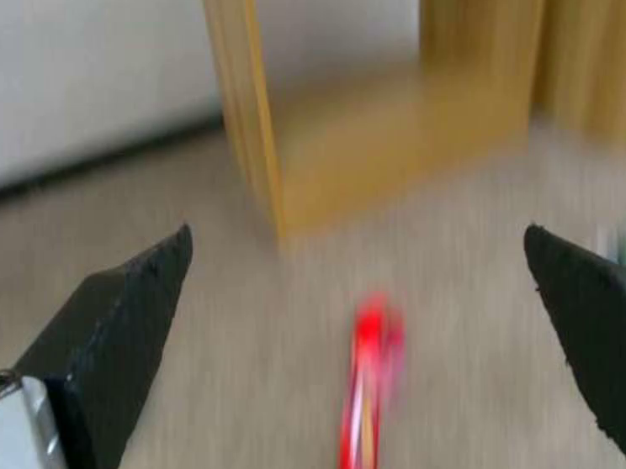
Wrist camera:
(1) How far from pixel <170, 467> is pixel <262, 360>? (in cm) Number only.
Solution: 14.9
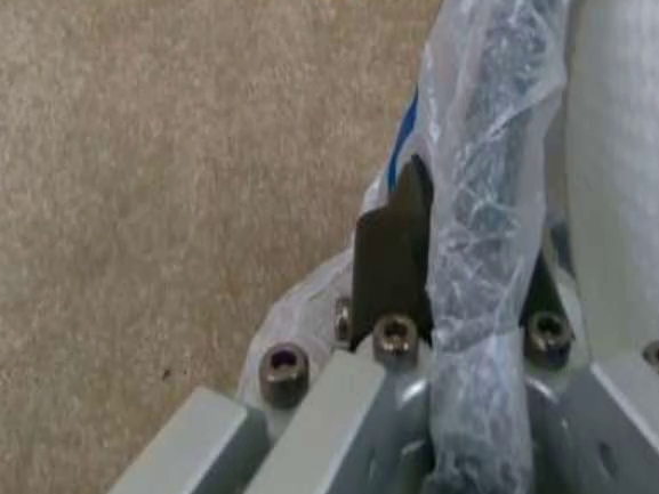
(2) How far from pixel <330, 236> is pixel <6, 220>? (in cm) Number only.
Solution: 19.7
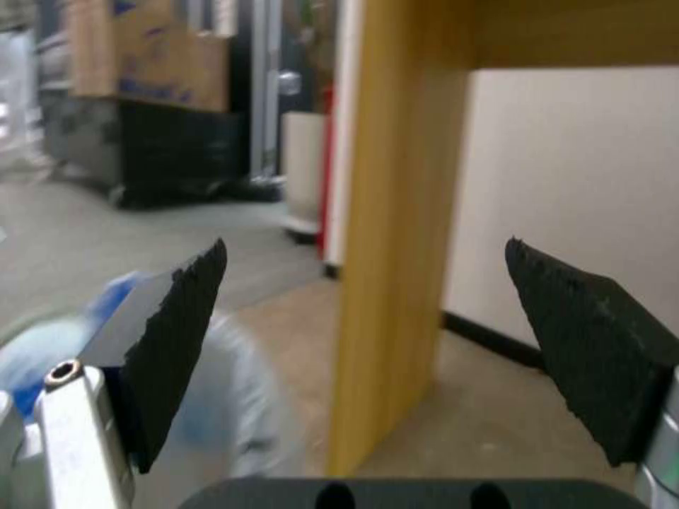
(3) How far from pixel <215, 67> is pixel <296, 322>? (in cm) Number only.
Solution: 142.3
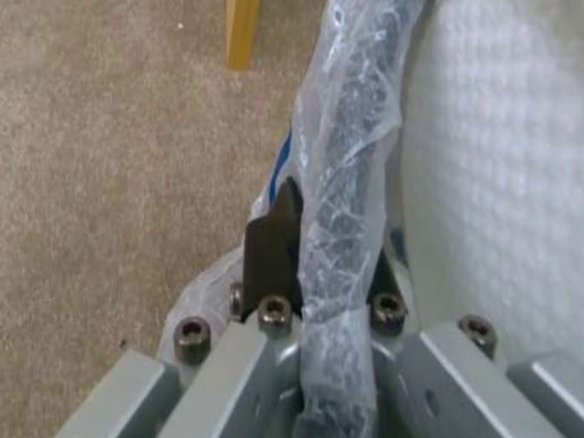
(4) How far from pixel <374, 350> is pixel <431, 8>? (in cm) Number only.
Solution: 7.8
